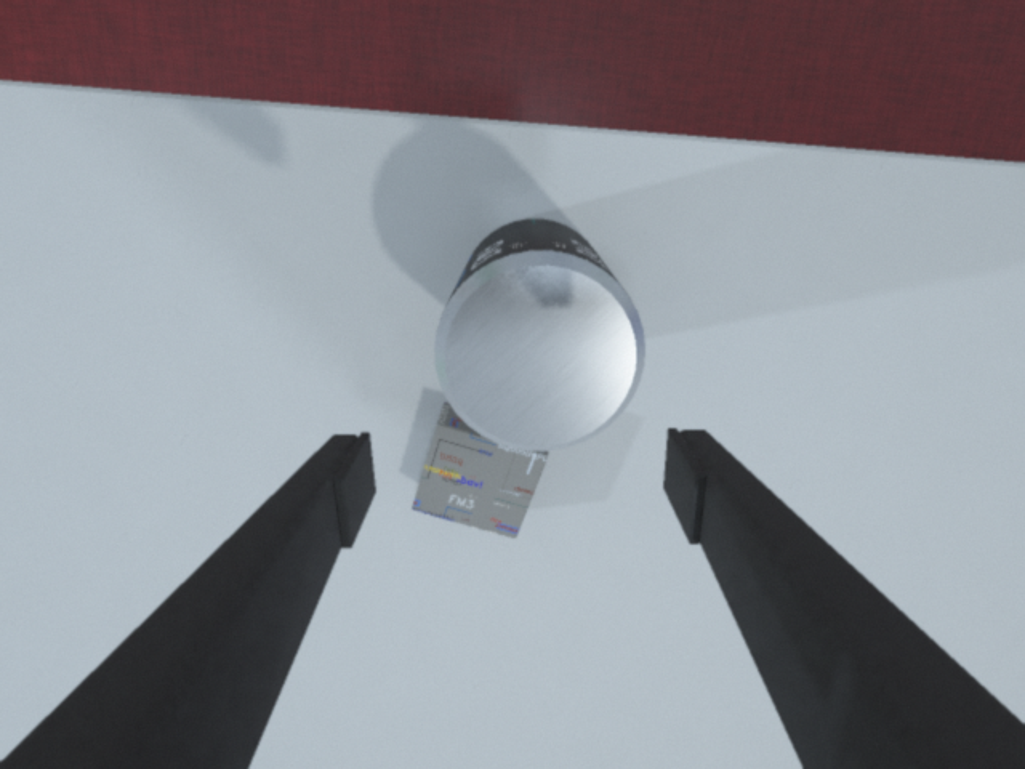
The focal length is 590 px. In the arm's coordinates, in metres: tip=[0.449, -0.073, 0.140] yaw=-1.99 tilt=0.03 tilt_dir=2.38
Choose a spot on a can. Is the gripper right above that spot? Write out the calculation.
Can: at (538, 340)
Spot straight below the gripper: (519, 363)
Gap right in the image ~ 0.006 m
Gap up in the image ~ 0.008 m
Image right, in the arm's axes = (cos(yaw), sin(yaw)) = (cos(-1.99), sin(-1.99)) = (-0.407, -0.913)
Image up, in the arm's axes = (-sin(yaw), cos(yaw)) = (0.913, -0.407)
Move = gap right * image right + gap up * image up = 0.006 * (-0.407, -0.913) + 0.008 * (0.913, -0.407) = (0.005, -0.009) m
New position = tip + move = (0.449, -0.073) + (0.005, -0.009) = (0.454, -0.082) m
Length of the move = sqrt(0.005**2 + (-0.009)**2) = 0.010 m
Lined up (within 0.02 m)? 0.010 < 0.02, so yes
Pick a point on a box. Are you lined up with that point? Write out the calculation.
Box: at (476, 478)
Spot straight below the gripper: (519, 363)
Gap right in the image ~ -0.025 m
Gap up in the image ~ -0.094 m
Image right, in the arm's axes = (cos(yaw), sin(yaw)) = (cos(-1.99), sin(-1.99)) = (-0.407, -0.913)
Image up, in the arm's axes = (-sin(yaw), cos(yaw)) = (0.913, -0.407)
Move = gap right * image right + gap up * image up = -0.025 * (-0.407, -0.913) + (-0.094) * (0.913, -0.407) = (-0.076, 0.061) m
New position = tip + move = (0.449, -0.073) + (-0.076, 0.061) = (0.373, -0.012) m
Length of the move = sqrt((-0.076)**2 + 0.061**2) = 0.097 m
Lined up (within 0.02 m)? 0.097 >= 0.02, so no
